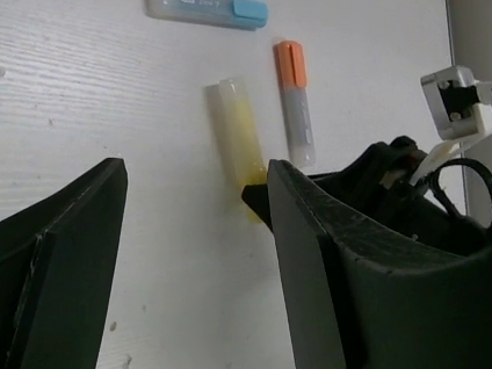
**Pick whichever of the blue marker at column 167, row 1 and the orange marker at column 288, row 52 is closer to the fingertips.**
The blue marker.

